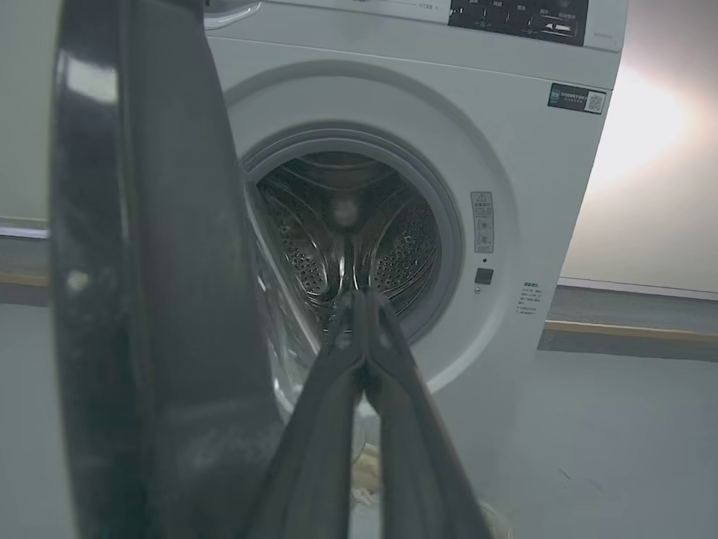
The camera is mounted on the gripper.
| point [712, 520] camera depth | 70.3 cm |
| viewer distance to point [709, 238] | 142.6 cm |
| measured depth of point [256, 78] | 40.3 cm |
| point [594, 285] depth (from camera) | 153.3 cm |
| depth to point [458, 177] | 45.8 cm |
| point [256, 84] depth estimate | 41.0 cm |
